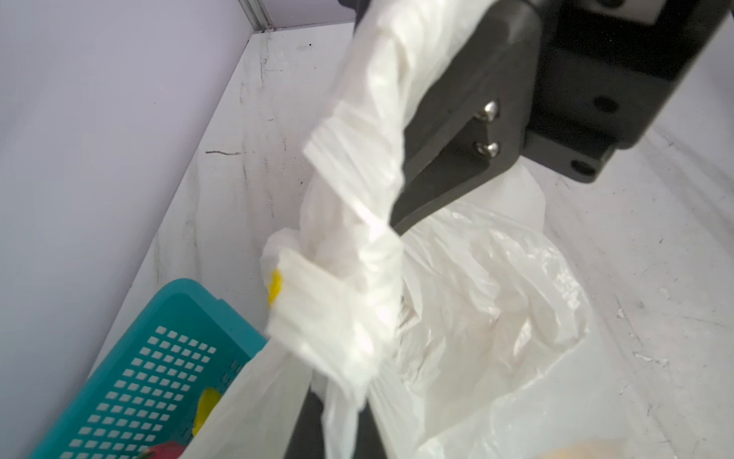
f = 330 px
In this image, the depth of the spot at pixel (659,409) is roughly 290 mm.
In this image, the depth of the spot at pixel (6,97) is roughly 303 mm.
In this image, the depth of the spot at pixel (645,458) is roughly 280 mm.
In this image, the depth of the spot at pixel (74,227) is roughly 382 mm.
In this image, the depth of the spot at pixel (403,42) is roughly 60 mm.
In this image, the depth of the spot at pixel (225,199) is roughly 468 mm.
